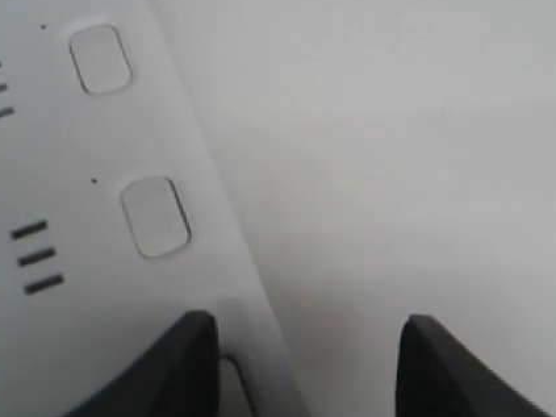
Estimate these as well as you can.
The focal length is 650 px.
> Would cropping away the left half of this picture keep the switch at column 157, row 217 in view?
no
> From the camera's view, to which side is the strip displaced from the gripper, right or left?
left
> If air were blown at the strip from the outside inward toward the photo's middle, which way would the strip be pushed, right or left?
right
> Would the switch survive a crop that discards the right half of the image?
yes
